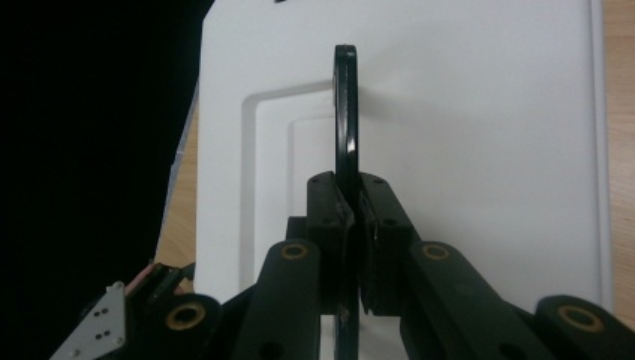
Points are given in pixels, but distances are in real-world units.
> Q: distance between point <180, 251> and point <59, 207>?
52.8 cm
> How much further from the lens than point <617, 204> is point <68, 231>?
58.4 cm
> What's the range from the camera to point <59, 207>?
80.4 cm
> Estimate the camera's range to point <632, 158>.
24.3 cm
> Which of these is closer to the viewer: point <180, 251> or point <56, 198>?
Point <180, 251>
